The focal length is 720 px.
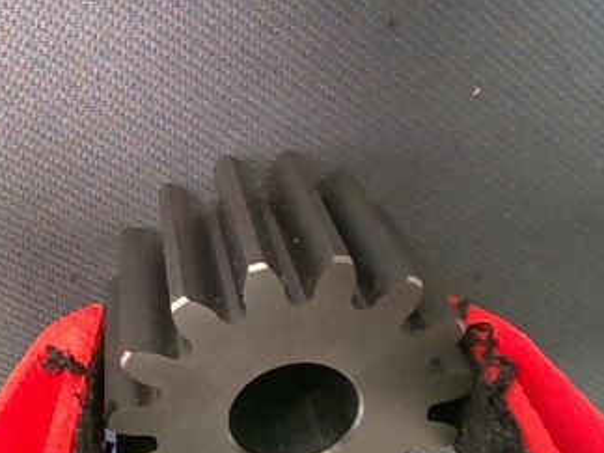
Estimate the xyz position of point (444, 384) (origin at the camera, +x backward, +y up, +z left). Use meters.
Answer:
(-0.087, -0.018, -0.016)

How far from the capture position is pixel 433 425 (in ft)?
0.295

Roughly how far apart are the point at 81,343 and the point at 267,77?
39mm

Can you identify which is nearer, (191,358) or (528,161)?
(191,358)

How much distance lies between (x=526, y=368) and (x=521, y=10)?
4.5 centimetres

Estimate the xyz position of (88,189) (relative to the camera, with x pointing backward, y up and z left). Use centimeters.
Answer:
(-9.1, 0.5, 2.8)

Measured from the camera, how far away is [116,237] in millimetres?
96

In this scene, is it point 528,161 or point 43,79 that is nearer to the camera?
point 43,79

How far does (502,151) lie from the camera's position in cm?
10.4

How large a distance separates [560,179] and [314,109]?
4.0 centimetres

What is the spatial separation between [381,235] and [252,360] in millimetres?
21

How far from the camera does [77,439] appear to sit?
0.239 ft

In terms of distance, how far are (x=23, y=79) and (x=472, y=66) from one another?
2.29 inches

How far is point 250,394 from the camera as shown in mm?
93

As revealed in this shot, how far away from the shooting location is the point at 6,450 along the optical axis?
0.222 feet

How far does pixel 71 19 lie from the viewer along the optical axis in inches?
3.15

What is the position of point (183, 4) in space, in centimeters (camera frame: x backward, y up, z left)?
(-8.3, 2.7, 1.4)

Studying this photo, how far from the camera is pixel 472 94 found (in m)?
0.098

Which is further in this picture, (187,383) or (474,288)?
(474,288)

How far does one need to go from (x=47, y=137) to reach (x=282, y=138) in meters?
0.030

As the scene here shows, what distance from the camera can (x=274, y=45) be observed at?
8.8 cm
